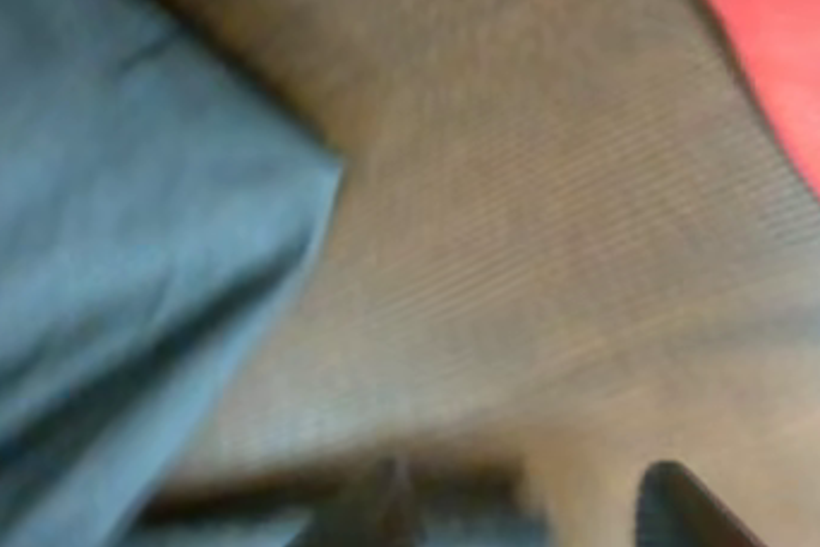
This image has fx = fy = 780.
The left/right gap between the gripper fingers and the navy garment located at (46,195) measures 0.130 metres left.
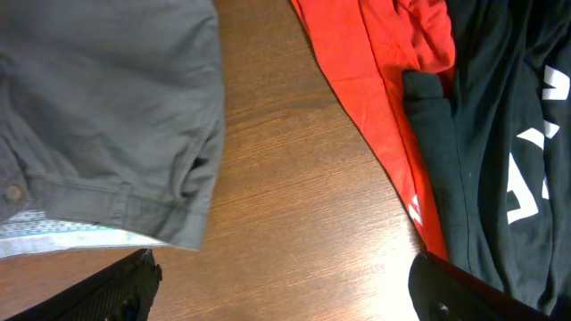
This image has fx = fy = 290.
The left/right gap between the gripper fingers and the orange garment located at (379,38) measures 0.102 metres right.
